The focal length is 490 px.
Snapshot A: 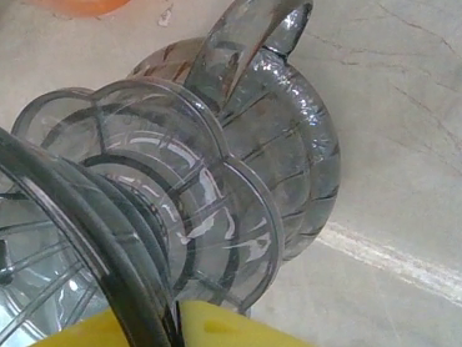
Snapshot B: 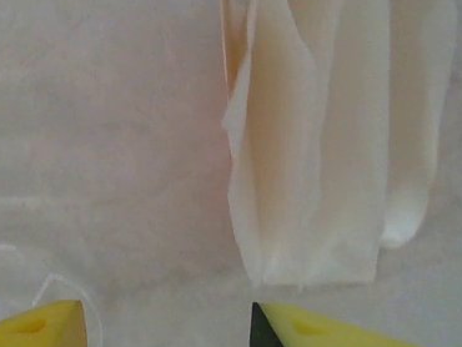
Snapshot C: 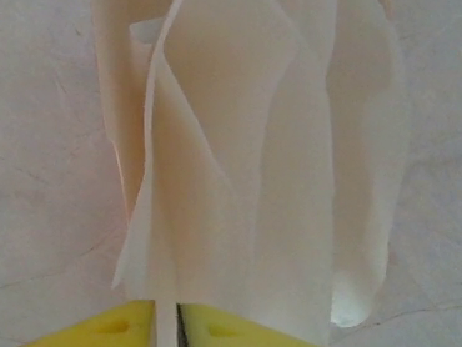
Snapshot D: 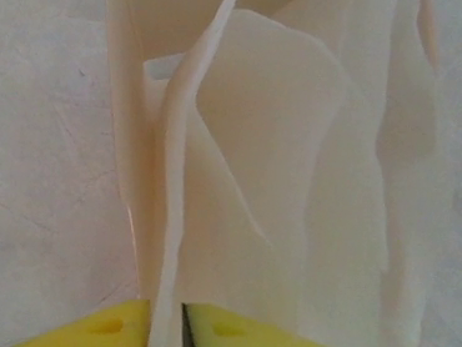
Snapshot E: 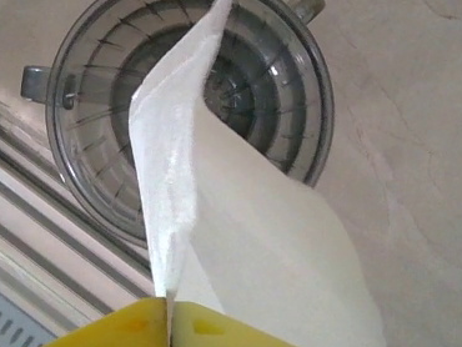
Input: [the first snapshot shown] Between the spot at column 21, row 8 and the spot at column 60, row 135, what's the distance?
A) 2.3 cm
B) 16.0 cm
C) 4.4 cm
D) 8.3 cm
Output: B) 16.0 cm
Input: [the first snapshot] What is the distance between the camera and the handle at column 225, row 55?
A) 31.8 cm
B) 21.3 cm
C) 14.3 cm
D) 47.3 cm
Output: C) 14.3 cm
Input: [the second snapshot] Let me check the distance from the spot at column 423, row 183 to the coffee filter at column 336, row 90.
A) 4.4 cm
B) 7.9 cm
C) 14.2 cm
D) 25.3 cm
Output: A) 4.4 cm
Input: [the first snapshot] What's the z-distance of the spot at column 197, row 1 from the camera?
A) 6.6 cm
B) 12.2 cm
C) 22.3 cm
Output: C) 22.3 cm
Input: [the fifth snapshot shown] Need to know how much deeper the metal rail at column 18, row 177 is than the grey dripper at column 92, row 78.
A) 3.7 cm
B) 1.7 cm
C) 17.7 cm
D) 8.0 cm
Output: C) 17.7 cm
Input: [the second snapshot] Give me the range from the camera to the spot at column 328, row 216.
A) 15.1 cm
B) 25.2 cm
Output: A) 15.1 cm
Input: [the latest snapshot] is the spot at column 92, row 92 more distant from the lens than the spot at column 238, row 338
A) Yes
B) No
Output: A) Yes
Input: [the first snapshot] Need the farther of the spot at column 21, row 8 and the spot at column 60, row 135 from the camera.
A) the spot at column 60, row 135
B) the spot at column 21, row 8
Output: B) the spot at column 21, row 8
